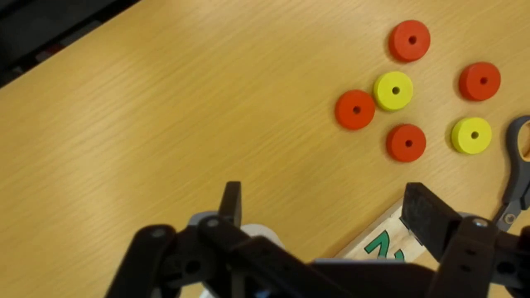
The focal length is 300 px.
how wide the red disc seen at x=356, y=106 is?
=> My estimate is 0.037 metres.
Is the yellow disc seen at x=392, y=86's width under 0.059 metres? True or false?
=> true
The red-orange disc seen at x=405, y=138 width?
=> 0.037 metres, roughly.
